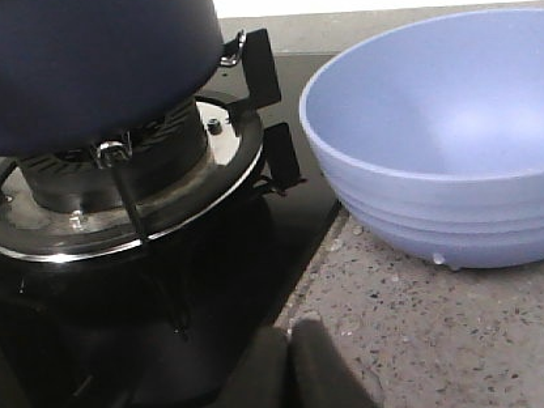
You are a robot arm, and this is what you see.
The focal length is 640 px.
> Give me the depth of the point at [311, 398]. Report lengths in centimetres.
9
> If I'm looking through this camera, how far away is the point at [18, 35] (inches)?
11
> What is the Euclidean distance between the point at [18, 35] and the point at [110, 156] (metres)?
0.06
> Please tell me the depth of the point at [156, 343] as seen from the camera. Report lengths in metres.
0.28
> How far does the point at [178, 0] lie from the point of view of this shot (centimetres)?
30
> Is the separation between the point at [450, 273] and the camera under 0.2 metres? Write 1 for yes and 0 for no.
0
